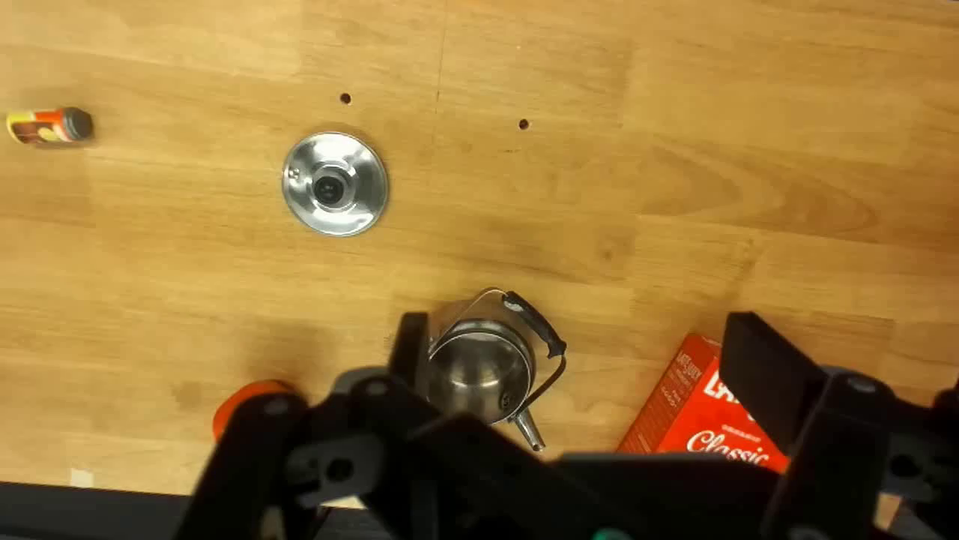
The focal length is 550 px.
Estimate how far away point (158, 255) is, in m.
0.524
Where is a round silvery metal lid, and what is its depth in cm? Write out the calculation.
Location: (334, 181)
Endpoints: (282, 184), (387, 184)
Span in pixels = 387 − 282 = 105 px
Real span ≈ 9.5 cm
Distance from the camera = focal length × real span ÷ span in pixels = 550 × 9.5 ÷ 105 = 49.8 cm
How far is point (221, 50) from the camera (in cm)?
46.8
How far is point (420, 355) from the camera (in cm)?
13.3
